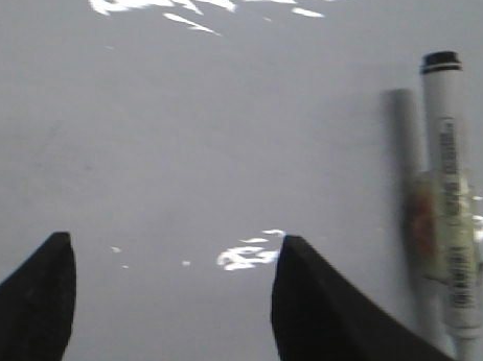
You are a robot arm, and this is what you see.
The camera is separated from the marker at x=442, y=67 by 9 in.
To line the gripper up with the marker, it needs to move 4 in to the right.
